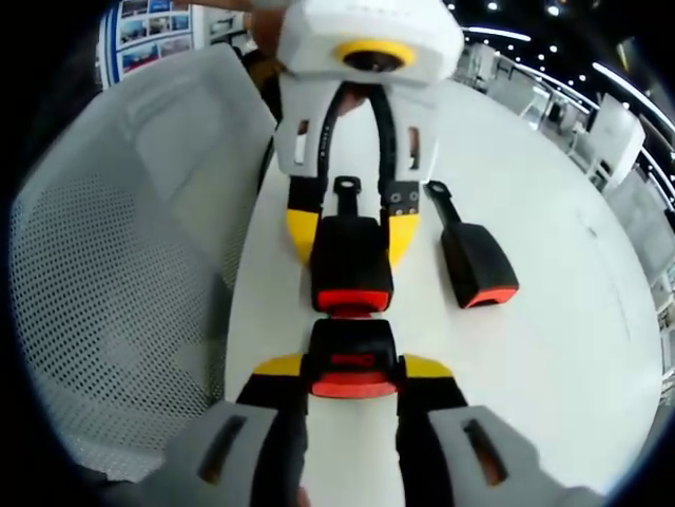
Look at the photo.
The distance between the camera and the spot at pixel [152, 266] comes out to 0.11 m.
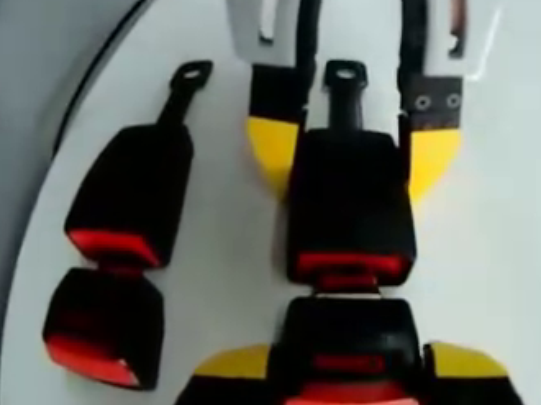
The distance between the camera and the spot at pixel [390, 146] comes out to 0.15 m.
